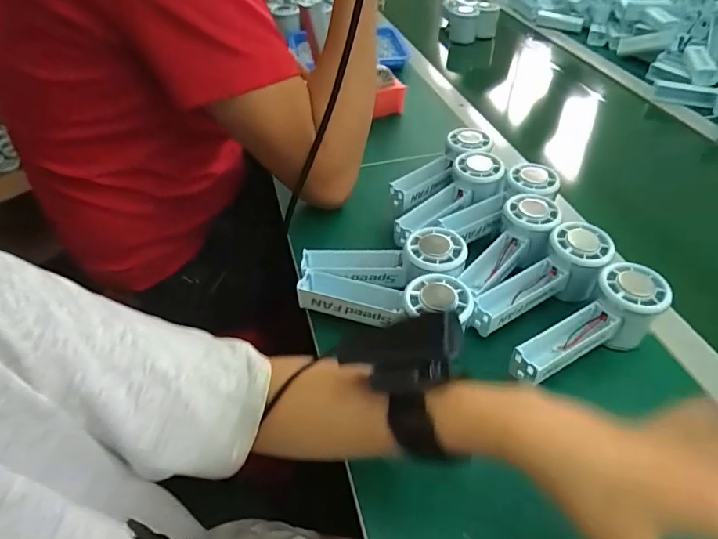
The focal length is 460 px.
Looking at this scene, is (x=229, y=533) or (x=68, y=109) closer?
(x=229, y=533)

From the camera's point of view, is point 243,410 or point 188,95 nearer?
point 243,410

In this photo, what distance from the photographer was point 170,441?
267mm

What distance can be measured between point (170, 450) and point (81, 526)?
64mm

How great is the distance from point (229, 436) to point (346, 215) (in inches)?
14.65

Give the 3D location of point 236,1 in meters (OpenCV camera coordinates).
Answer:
(-0.109, -0.238, 0.423)

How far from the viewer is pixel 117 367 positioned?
241 millimetres

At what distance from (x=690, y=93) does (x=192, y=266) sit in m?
0.85

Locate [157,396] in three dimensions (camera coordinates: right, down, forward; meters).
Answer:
(-0.108, 0.069, 0.259)

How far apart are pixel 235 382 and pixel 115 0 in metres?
0.35

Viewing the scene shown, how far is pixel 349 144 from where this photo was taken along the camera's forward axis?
1.554 feet

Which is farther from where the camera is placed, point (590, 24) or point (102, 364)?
point (590, 24)

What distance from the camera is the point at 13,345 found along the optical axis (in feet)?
0.65

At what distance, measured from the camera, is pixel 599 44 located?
0.95 metres

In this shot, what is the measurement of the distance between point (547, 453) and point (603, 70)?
2.911ft

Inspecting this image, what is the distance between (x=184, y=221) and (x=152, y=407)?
41.1 cm

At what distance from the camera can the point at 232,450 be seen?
30.0 cm

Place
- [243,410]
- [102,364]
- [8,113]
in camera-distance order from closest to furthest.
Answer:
[102,364] → [243,410] → [8,113]

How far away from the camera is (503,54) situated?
1.13 metres

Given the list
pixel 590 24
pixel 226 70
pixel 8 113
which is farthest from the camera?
pixel 590 24

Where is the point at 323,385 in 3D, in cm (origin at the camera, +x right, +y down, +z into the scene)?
(-2.2, 7.5, 30.0)

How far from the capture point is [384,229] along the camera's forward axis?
599 mm

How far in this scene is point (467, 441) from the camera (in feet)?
0.82
